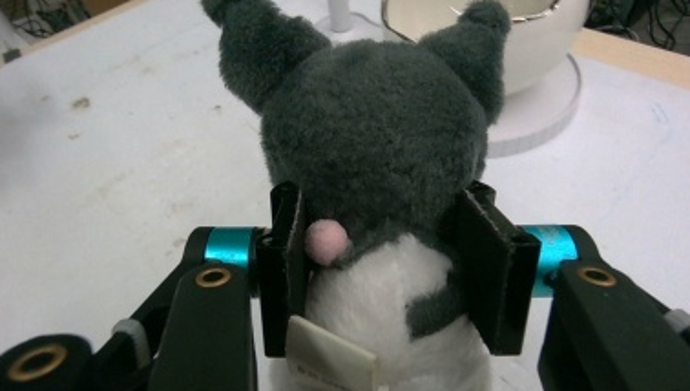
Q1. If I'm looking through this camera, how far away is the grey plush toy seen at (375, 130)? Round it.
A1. Roughly 0.07 m

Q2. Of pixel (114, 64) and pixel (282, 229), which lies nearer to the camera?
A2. Pixel (282, 229)

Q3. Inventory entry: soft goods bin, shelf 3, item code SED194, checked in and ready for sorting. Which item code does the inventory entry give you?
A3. The item code is SED194.

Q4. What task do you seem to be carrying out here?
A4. Grasping a plush toy

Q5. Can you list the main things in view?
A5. Plush toy, gripper jaws, white table, shiny white rounded object

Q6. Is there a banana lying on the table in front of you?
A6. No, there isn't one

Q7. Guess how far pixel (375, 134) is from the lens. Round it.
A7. Roughly 0.07 m

